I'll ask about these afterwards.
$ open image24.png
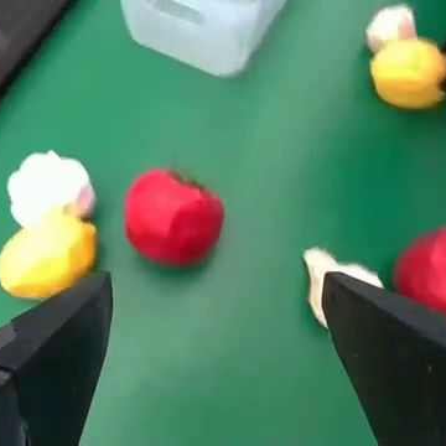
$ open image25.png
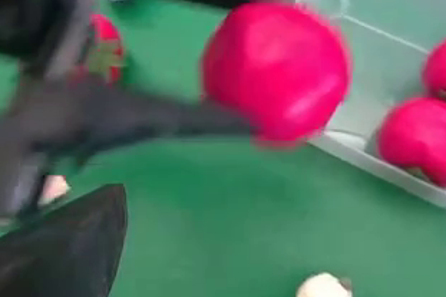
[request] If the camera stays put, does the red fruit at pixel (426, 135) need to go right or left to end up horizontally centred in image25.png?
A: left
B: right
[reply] A
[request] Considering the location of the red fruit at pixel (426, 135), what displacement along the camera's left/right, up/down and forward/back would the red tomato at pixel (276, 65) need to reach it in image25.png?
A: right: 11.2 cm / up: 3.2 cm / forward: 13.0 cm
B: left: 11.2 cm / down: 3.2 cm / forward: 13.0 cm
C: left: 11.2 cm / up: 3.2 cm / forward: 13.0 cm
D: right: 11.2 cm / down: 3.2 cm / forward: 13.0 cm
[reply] D
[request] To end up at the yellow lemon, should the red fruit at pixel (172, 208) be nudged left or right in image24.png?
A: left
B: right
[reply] A
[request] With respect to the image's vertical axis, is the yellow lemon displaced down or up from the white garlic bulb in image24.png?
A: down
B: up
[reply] A
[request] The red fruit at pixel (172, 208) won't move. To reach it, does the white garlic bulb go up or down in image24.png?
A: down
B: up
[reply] A
